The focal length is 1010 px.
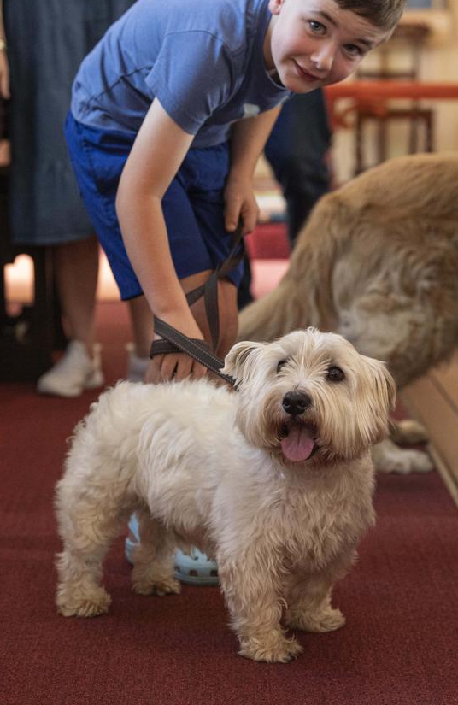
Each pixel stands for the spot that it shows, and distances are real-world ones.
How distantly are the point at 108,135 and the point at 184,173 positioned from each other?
0.17m

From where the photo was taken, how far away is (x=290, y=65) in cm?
172

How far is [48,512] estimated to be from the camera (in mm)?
2327

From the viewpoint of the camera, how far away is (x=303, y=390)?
145 cm

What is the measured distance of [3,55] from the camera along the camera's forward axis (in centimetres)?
312

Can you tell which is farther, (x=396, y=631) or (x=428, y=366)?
(x=428, y=366)

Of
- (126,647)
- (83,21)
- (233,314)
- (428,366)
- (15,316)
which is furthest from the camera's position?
(15,316)

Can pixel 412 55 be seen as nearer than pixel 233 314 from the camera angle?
No

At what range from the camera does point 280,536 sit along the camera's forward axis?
5.13 feet

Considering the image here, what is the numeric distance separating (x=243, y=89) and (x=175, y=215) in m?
0.28

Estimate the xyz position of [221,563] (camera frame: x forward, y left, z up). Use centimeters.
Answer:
(159, 1, -33)

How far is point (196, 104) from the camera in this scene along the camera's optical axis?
5.71ft

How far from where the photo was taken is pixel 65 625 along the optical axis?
176 centimetres

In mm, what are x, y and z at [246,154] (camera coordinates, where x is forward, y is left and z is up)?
(2141, -37, 422)

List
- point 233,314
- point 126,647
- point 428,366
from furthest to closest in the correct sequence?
point 428,366 → point 233,314 → point 126,647

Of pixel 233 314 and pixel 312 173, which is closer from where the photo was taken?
pixel 233 314

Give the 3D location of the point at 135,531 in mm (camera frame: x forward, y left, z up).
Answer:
(1996, 185, -352)

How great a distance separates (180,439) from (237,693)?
41 centimetres

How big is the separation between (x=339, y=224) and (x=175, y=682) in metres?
1.42

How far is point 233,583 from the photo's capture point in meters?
1.58

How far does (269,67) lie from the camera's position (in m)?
1.85

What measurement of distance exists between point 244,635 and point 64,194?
6.51 feet

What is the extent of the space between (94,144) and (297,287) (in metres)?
0.83
